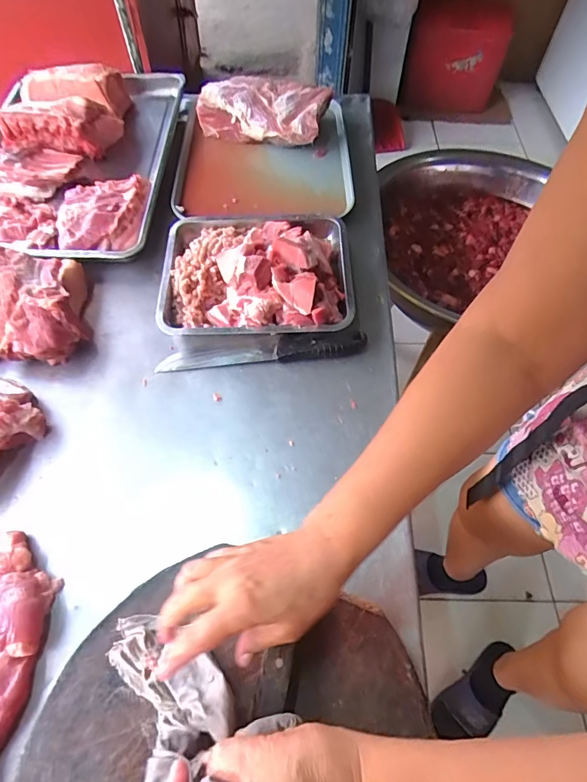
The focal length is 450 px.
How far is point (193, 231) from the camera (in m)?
0.69
